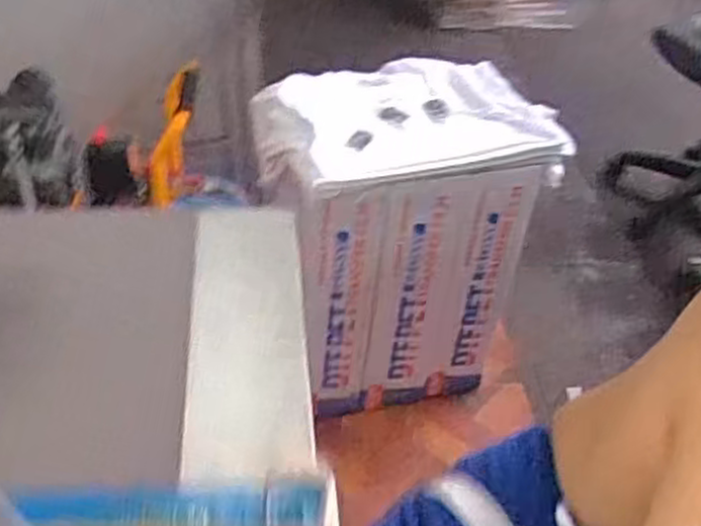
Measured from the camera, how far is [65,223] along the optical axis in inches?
33.30

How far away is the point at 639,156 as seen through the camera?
2.762 metres

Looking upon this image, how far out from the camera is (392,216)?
4.980 feet

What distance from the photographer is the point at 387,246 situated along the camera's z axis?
1572mm

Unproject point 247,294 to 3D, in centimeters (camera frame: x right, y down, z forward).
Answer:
(-10.9, 3.4, 83.7)

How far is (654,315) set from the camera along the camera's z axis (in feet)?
7.319

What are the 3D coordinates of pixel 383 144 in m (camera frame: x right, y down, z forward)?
(0.061, -0.220, 1.480)

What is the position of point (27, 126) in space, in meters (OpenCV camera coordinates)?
(-0.529, -0.224, 1.281)

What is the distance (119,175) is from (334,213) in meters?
0.398

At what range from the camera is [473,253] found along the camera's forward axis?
65.19 inches

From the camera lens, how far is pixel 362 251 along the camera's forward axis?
5.155ft

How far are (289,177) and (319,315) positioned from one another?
0.301m

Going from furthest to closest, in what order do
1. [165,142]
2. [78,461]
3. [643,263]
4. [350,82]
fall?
1. [643,263]
2. [350,82]
3. [165,142]
4. [78,461]

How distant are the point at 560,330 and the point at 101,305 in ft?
5.008

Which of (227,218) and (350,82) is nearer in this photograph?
(227,218)

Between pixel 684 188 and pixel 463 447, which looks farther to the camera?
pixel 684 188

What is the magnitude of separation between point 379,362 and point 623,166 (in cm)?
135.0

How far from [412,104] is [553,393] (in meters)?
0.853

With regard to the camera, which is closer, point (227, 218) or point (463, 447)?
point (227, 218)

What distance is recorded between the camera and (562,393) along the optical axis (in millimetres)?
2026

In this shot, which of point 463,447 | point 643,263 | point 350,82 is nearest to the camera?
point 350,82

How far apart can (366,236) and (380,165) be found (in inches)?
6.31

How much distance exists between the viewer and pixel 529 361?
80.16 inches
